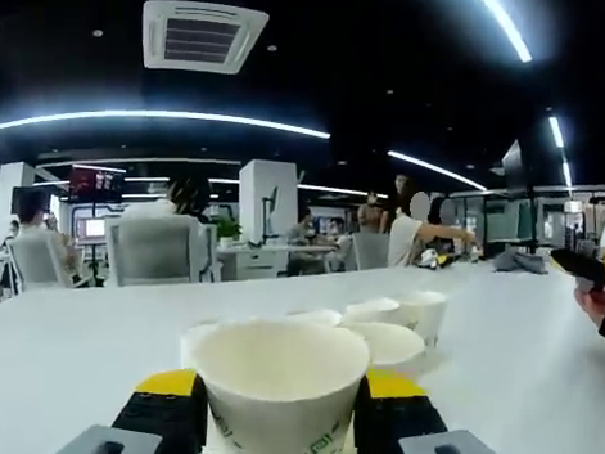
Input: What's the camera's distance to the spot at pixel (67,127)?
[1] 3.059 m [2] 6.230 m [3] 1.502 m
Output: [1]
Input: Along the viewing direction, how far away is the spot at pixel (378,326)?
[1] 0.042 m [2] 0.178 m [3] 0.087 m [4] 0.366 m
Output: [2]
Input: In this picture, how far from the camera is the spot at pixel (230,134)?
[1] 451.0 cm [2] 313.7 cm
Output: [1]
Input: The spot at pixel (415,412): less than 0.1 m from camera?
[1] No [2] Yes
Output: [2]
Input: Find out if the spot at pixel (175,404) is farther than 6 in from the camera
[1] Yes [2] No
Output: [2]
